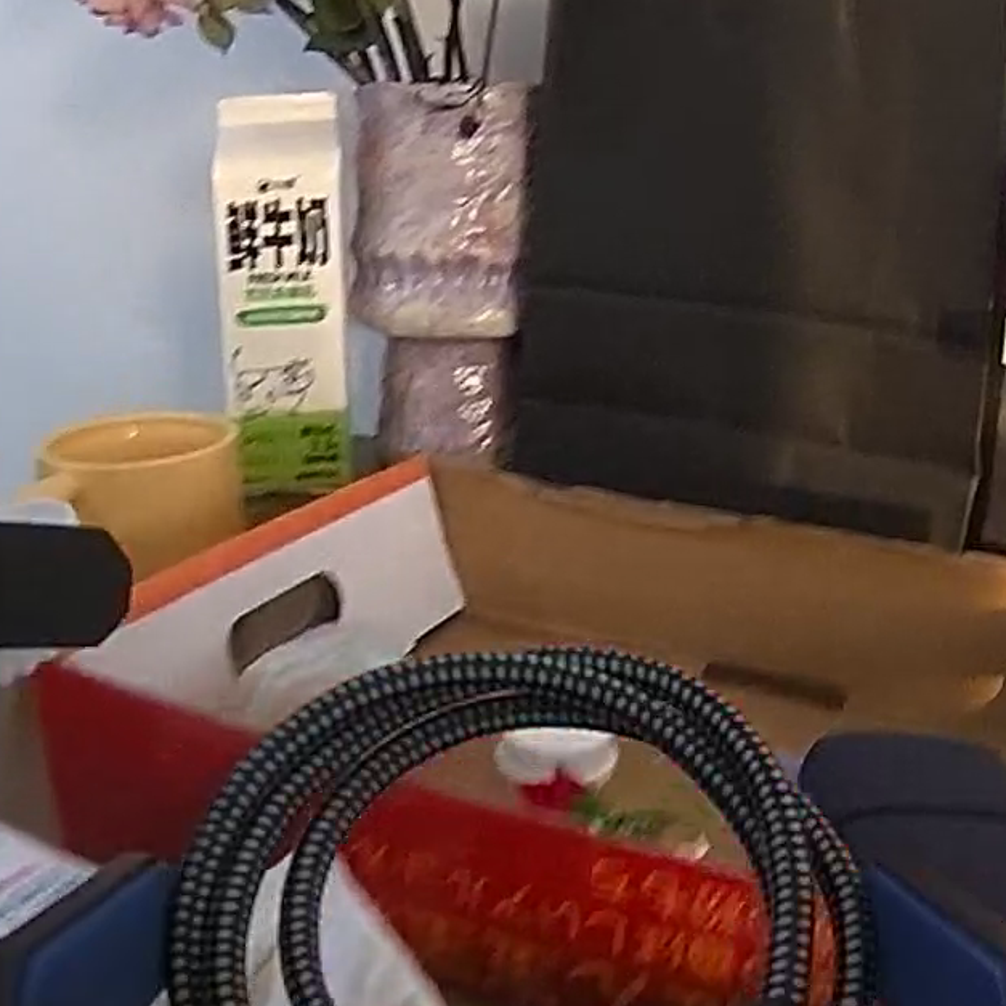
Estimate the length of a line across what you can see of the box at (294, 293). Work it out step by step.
Actual size ≈ 7.0 cm
Endpoints: (222, 297), (344, 291)
Size in pixels = √((344 - 222)² + (297 - 291)²) = 122 px
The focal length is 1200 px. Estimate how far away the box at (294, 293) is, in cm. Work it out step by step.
Depth = focal length × actual size / size in pixels = 1200 × 7.0 / 122 = 68.9 cm
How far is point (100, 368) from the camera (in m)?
0.986
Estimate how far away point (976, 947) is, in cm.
10.3
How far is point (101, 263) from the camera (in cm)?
94.9
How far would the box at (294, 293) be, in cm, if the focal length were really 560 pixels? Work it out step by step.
Depth = focal length × actual size / size in pixels = 560 × 7.0 / 122 = 32.1 cm
